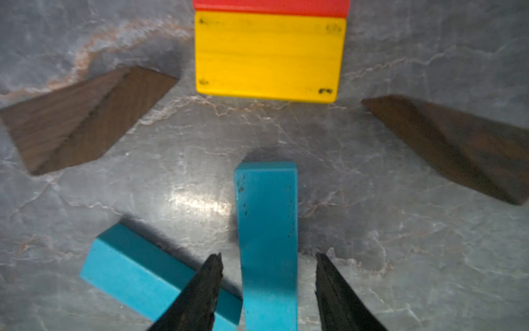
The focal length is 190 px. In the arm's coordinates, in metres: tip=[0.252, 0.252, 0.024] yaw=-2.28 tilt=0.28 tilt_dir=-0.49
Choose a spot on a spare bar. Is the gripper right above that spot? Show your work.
Spare bar: pixel (137, 263)
Spot straight below the gripper: (265, 268)
Offset right in the picture ~ -0.069 m
Offset up in the picture ~ -0.001 m
Picture right, in the arm's axes = (cos(yaw), sin(yaw)) = (cos(-2.28), sin(-2.28)) = (-0.651, -0.759)
Picture up, in the arm's axes = (-sin(yaw), cos(yaw)) = (0.759, -0.651)
Move = offset right * picture right + offset up * picture up = -0.069 * (-0.651, -0.759) + (-0.001) * (0.759, -0.651) = (0.044, 0.053) m
Target = tip + move = (0.252, 0.252) + (0.044, 0.053) = (0.296, 0.305) m
Length of the move = sqrt(0.044**2 + 0.053**2) = 0.069 m
Lined up (within 0.02 m)? 0.069 >= 0.02, so no
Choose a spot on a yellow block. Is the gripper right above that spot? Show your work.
Yellow block: pixel (269, 57)
Spot straight below the gripper: (265, 268)
Offset right in the picture ~ 0.001 m
Offset up in the picture ~ 0.092 m
Picture right, in the arm's axes = (cos(yaw), sin(yaw)) = (cos(-2.28), sin(-2.28)) = (-0.651, -0.759)
Picture up, in the arm's axes = (-sin(yaw), cos(yaw)) = (0.759, -0.651)
Move = offset right * picture right + offset up * picture up = 0.001 * (-0.651, -0.759) + 0.092 * (0.759, -0.651) = (0.069, -0.061) m
Target = tip + move = (0.252, 0.252) + (0.069, -0.061) = (0.321, 0.191) m
Length of the move = sqrt(0.069**2 + (-0.061)**2) = 0.092 m
Lined up (within 0.02 m)? 0.092 >= 0.02, so no
